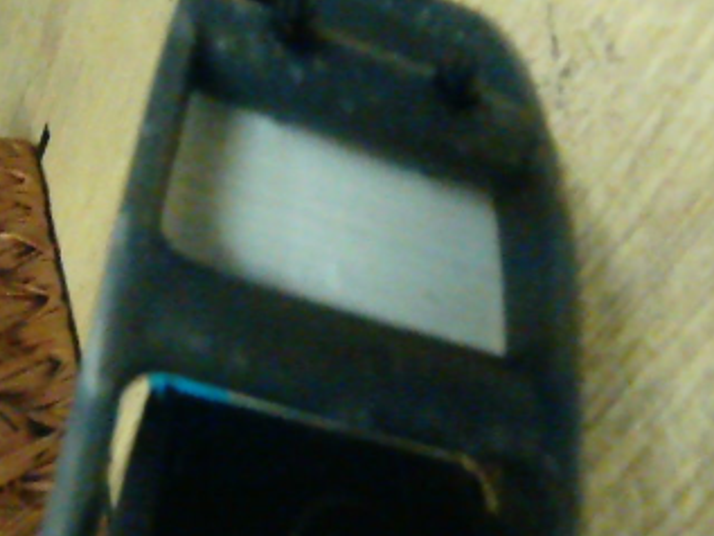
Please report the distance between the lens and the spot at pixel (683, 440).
8.7 centimeters
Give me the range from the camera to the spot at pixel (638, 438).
9.1 centimeters
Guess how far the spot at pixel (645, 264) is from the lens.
9.1 centimeters
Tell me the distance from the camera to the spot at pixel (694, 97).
8.8 centimeters
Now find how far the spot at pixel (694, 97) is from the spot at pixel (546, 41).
2.3 centimeters
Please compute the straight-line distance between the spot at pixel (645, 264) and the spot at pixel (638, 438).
2.0 centimeters
